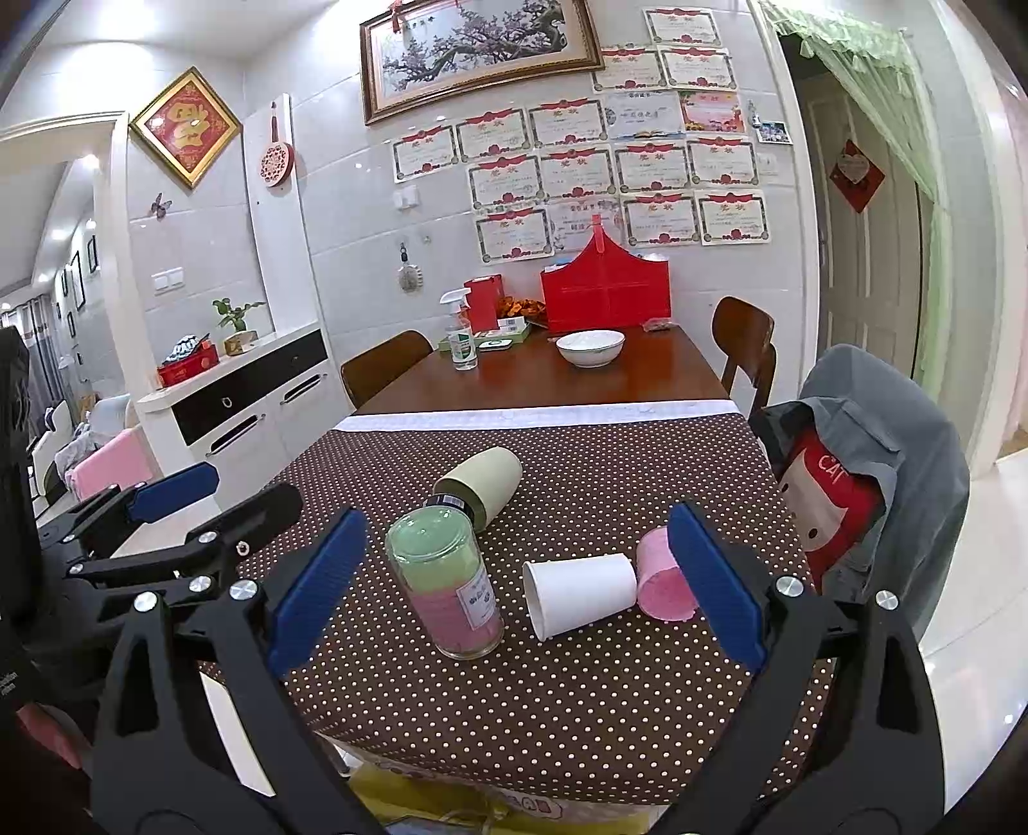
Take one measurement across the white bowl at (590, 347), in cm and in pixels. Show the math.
Physical size ≈ 14.7 cm
Edge pixels: (559, 352), (622, 346)
Apparent size = √((622 - 559)² + (352 - 346)²) = 63 px
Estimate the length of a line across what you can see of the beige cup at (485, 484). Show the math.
Physical size ≈ 7.2 cm
Edge pixels: (461, 462), (506, 504)
Apparent size = √((506 - 461)² + (504 - 462)²) = 62 px
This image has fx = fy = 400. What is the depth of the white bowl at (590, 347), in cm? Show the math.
Distance from the camera = focal length × physical size / apparent size = 400 × 14.7 / 63 = 93.3 cm
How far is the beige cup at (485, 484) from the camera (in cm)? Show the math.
Distance from the camera = focal length × physical size / apparent size = 400 × 7.2 / 62 = 46.5 cm
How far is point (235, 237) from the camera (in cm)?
144.5
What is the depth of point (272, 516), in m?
0.119
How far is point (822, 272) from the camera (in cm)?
183.2
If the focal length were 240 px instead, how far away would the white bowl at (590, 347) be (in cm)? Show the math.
Distance from the camera = focal length × physical size / apparent size = 240 × 14.7 / 63 = 56.0 cm
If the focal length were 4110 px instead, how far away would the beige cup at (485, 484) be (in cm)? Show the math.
Distance from the camera = focal length × physical size / apparent size = 4110 × 7.2 / 62 = 477.3 cm
